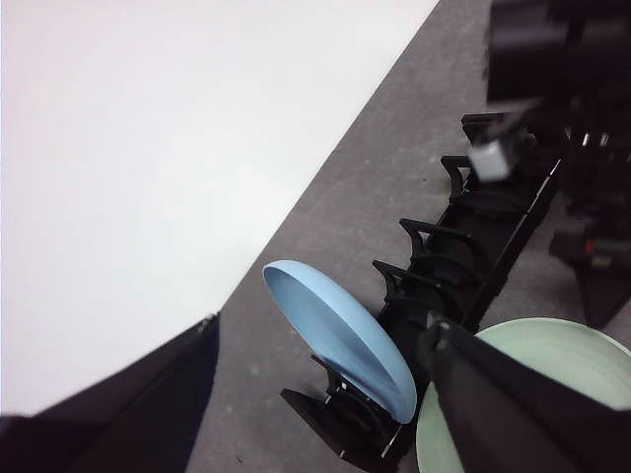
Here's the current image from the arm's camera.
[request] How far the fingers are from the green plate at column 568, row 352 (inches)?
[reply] 13.7
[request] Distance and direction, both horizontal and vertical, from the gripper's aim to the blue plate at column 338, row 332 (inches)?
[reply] right 0.7, then down 8.1
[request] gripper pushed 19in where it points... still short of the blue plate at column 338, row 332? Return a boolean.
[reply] false
